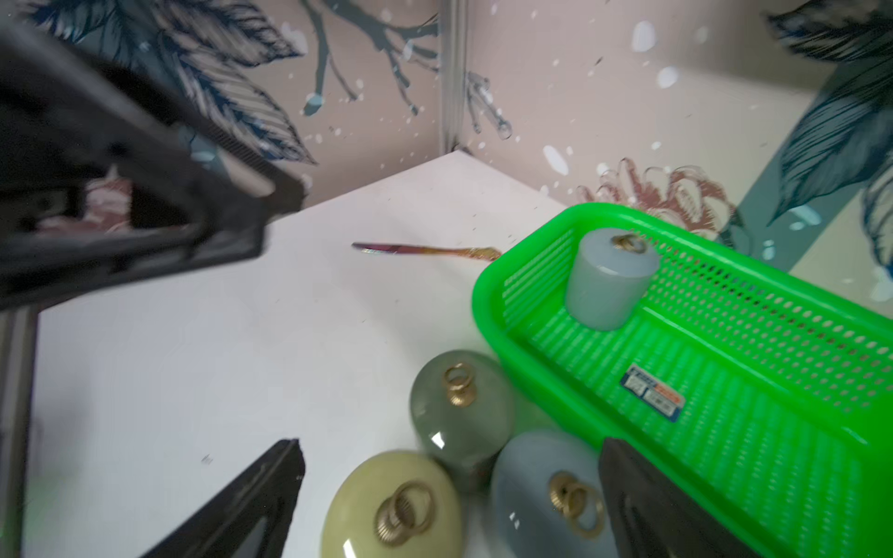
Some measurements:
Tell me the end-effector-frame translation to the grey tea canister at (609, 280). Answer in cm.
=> 16.5 centimetres to the right, 6.0 centimetres down and 22.6 centimetres forward
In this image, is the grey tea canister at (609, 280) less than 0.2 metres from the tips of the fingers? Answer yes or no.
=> No
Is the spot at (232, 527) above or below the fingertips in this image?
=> Below
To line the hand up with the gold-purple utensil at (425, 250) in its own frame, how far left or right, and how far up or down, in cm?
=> 3.6 centimetres to the left and 9.3 centimetres down
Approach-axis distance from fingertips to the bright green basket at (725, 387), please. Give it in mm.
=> Around 185 millimetres
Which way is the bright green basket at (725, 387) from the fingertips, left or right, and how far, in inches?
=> 11.4 inches to the right
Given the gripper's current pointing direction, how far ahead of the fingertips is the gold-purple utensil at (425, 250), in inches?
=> Around 15.0 inches
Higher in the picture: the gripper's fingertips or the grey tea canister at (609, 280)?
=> The grey tea canister at (609, 280)
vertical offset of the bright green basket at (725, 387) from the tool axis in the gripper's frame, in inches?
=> 6.1 inches down
